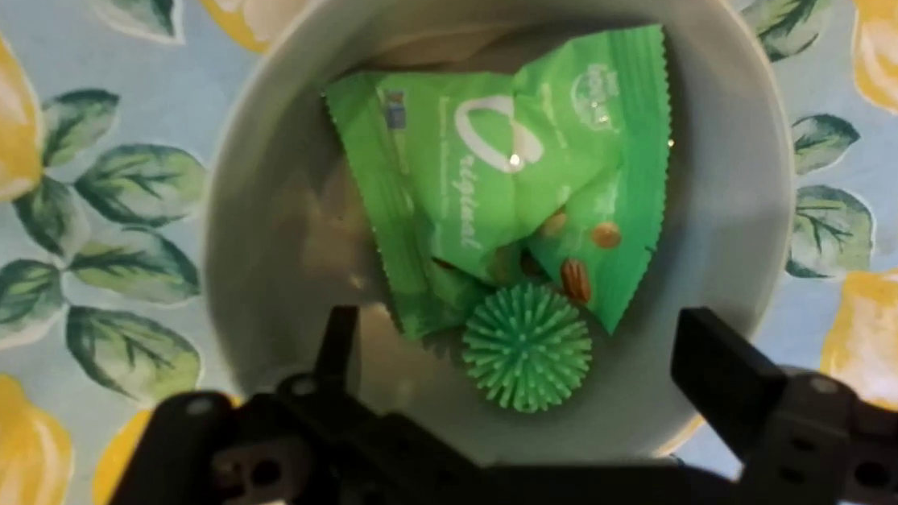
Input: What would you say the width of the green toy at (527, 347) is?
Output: 37 mm
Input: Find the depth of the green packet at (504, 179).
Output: 159 mm
